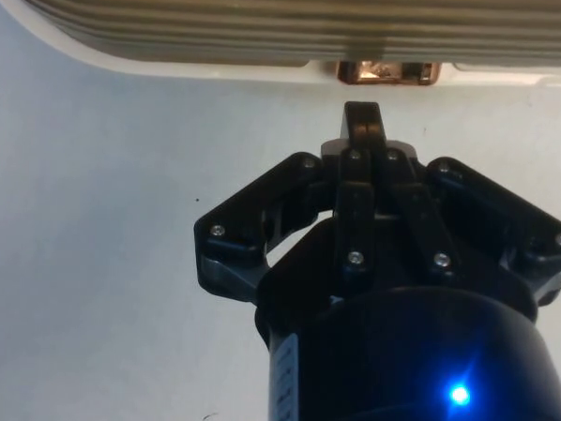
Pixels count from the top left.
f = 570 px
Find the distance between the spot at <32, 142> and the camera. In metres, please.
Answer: 0.411 m.
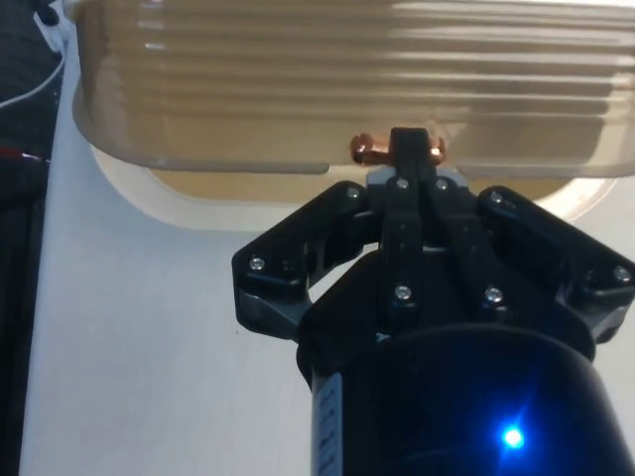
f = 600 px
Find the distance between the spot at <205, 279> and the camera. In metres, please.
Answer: 0.548 m.
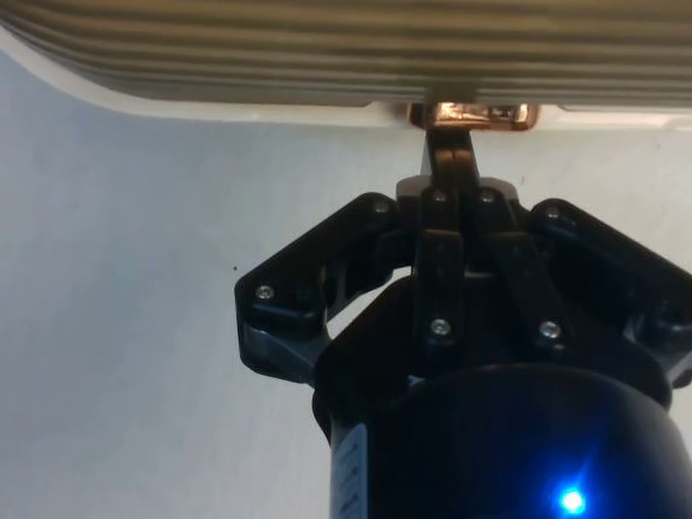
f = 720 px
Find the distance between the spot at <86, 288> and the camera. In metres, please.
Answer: 0.435 m.
